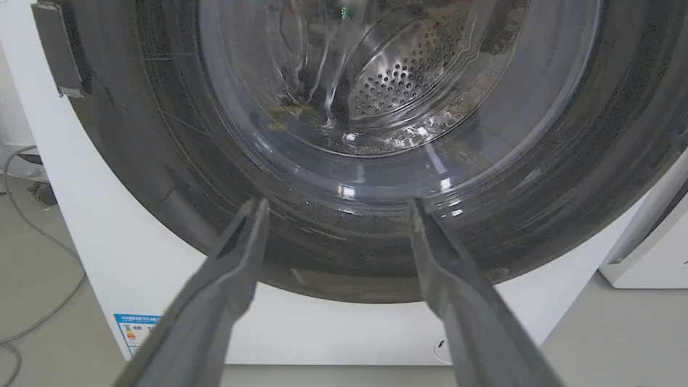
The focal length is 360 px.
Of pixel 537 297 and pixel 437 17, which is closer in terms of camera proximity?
pixel 437 17

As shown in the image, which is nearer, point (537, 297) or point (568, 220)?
point (568, 220)

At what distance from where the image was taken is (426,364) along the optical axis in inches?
21.54

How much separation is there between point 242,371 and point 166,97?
432 mm

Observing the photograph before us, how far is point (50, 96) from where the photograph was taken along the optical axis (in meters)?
0.28

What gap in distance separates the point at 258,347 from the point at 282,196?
0.27m

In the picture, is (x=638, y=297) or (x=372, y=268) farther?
(x=638, y=297)

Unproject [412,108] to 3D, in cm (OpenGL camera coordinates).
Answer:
(6.8, 8.5, -35.6)

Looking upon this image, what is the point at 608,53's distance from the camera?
27.8cm

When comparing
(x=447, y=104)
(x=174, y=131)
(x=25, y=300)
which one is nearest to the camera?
(x=174, y=131)

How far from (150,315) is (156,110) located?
0.29 m

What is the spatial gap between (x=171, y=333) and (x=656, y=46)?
353mm

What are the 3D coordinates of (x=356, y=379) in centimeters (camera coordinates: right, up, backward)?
(1.8, -28.1, -54.0)

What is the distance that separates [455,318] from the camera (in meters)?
0.07

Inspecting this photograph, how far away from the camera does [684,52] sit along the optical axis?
9.69 inches

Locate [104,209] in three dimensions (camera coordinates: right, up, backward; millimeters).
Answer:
(-238, -16, -349)

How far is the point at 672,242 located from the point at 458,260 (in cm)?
84.4

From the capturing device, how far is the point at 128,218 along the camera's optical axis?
1.169 feet

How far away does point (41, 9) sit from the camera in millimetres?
216

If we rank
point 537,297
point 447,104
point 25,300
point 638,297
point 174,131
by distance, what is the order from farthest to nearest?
point 638,297
point 25,300
point 537,297
point 447,104
point 174,131

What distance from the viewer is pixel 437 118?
1.183ft

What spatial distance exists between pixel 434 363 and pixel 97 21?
578 mm

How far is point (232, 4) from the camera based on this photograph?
10.73 inches
